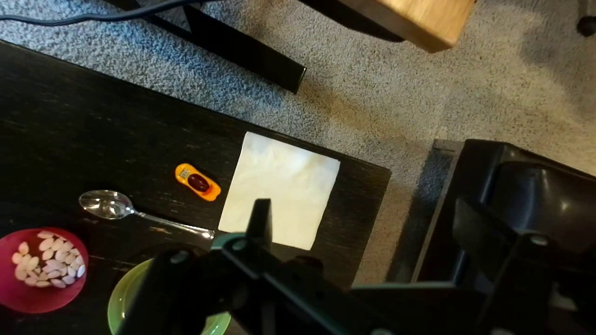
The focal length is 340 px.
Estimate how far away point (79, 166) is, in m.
0.50
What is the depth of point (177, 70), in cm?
91.9
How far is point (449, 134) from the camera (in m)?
1.08
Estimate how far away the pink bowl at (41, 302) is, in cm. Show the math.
Actual size ≈ 12.5 cm
Edges: (44, 227), (44, 312)
Size in pixels = 312 − 227 = 85 px
Depth = focal length × actual size / size in pixels = 340 × 12.5 / 85 = 50.0 cm
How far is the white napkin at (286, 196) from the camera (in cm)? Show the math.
Actual size ≈ 16.4 cm
Edges: (231, 180), (325, 208)
Size in pixels = √((325 − 231)² + (208 − 180)²) = 98 px
Depth = focal length × actual size / size in pixels = 340 × 16.4 / 98 = 56.9 cm
